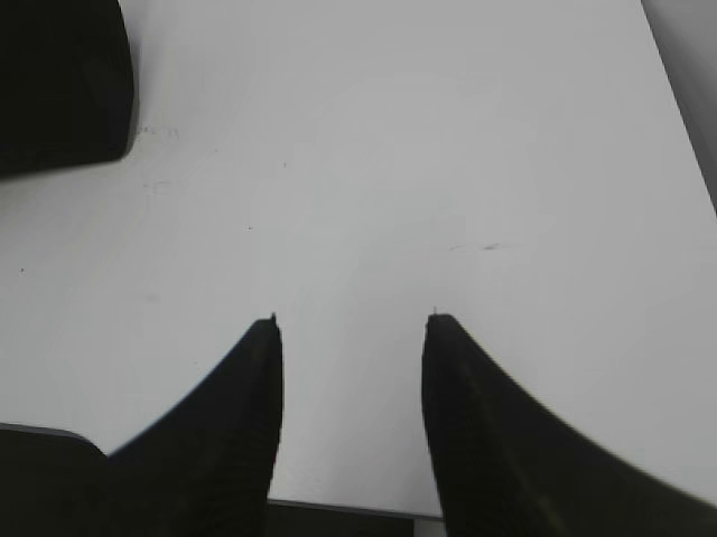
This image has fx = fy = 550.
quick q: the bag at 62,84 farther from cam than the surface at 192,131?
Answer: no
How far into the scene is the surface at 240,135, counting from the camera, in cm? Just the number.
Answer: 43.9
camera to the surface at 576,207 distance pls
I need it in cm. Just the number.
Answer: 41.2
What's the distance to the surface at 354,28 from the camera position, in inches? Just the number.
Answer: 20.3
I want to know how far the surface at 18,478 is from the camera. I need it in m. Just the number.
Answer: 0.297
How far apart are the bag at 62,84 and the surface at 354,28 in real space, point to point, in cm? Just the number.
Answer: 26.1
